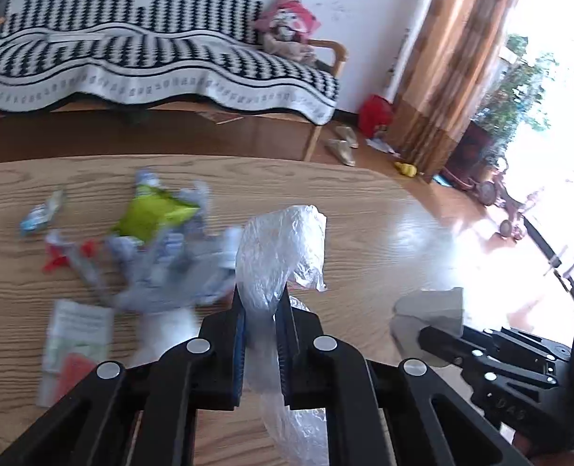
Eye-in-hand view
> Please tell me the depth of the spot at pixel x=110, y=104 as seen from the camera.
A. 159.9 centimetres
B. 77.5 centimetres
B
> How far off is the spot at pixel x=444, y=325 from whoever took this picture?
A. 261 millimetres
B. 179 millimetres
B
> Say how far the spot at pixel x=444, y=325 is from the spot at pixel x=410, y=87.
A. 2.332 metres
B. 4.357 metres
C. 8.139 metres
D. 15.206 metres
A
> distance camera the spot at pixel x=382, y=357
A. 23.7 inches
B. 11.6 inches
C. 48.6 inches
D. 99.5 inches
B
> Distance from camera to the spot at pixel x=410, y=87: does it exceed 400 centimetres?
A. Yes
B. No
B
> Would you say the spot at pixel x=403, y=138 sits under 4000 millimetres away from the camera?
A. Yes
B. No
A
